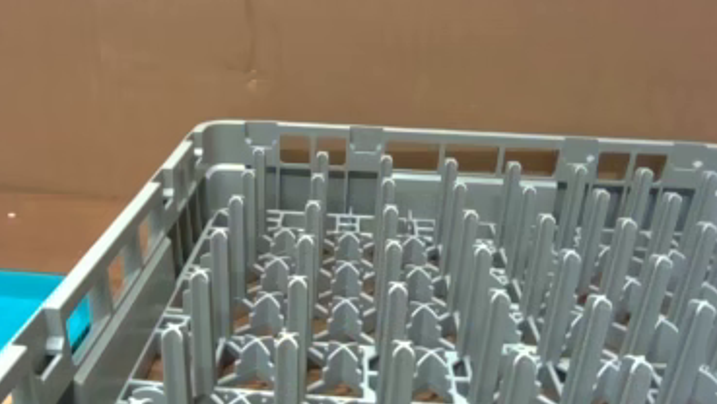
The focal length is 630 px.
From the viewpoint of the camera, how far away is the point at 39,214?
60.4 cm

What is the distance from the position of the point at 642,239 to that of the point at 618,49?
0.166 metres

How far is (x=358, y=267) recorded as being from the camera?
0.512 meters

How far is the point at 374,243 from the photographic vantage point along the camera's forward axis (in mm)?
540

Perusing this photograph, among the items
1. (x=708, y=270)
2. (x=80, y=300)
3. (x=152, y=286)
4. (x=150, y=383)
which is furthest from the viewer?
(x=708, y=270)

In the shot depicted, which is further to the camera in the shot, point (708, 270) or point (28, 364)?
point (708, 270)

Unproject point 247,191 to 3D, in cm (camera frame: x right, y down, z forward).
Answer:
(-9.9, -0.9, 55.4)

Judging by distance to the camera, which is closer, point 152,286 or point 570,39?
point 152,286

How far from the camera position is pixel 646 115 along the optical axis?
583 mm

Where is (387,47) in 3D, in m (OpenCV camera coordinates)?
(0.025, -0.138, 0.574)

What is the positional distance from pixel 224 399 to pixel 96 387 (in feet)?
0.259

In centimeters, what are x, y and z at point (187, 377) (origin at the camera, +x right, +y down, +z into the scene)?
(-8.7, 9.0, 31.3)

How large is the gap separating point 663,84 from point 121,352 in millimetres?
496

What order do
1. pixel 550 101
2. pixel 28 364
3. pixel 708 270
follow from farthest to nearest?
1. pixel 550 101
2. pixel 708 270
3. pixel 28 364

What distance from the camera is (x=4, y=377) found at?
0.229 m

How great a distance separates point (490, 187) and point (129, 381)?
0.347 m

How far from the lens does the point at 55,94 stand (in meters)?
0.609

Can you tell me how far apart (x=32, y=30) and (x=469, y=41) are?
0.410m

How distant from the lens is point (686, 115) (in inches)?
22.89

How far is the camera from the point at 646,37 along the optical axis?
560mm

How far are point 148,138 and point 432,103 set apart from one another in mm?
279

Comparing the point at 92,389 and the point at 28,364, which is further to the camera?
the point at 92,389

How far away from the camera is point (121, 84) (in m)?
0.600
